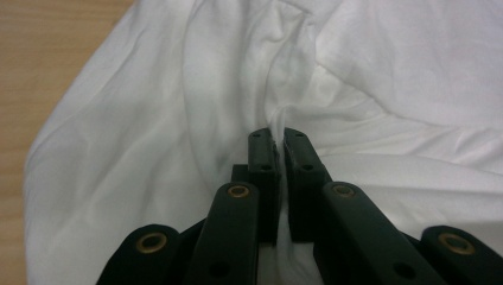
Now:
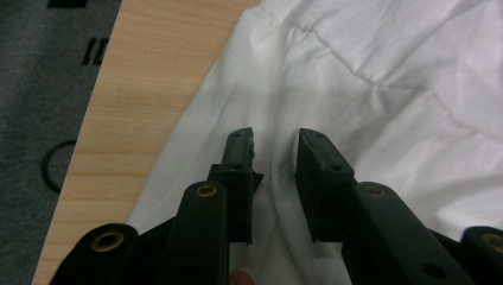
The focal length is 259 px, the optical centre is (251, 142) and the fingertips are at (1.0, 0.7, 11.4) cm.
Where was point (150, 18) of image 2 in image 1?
[12, 16]
